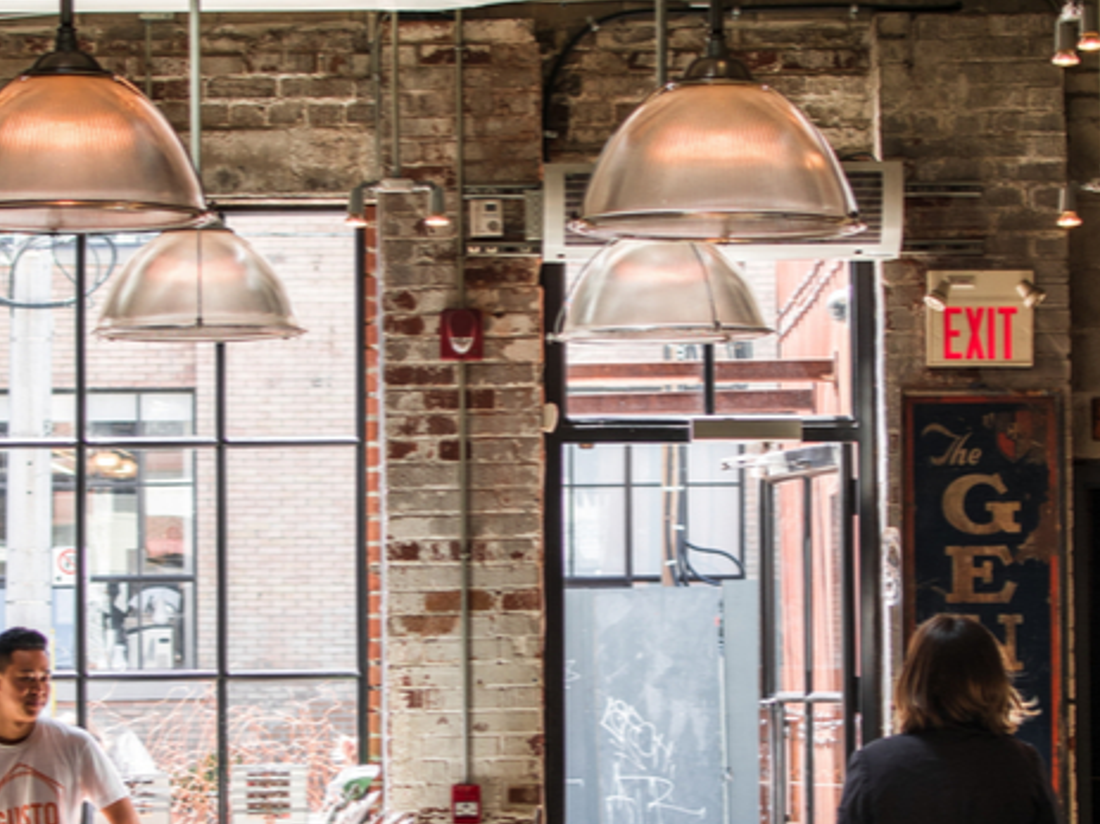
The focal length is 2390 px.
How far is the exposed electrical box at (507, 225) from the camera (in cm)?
765.2
